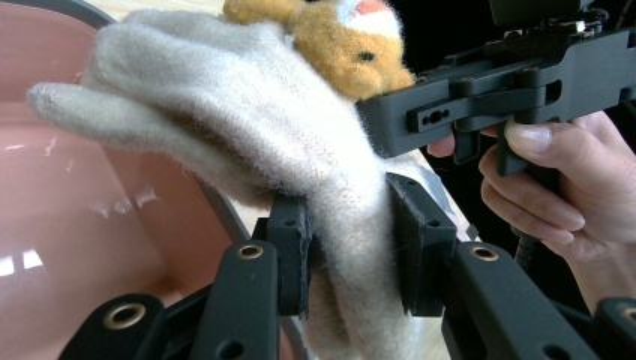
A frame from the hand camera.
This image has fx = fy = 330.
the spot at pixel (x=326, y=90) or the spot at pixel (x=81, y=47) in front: the spot at pixel (x=326, y=90)
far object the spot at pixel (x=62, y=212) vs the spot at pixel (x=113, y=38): the spot at pixel (x=62, y=212)
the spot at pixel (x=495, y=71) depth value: 13.2 centimetres
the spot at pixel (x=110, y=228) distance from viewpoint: 22.0 centimetres
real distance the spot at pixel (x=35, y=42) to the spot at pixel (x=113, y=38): 14.4 centimetres
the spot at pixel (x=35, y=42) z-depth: 19.7 centimetres
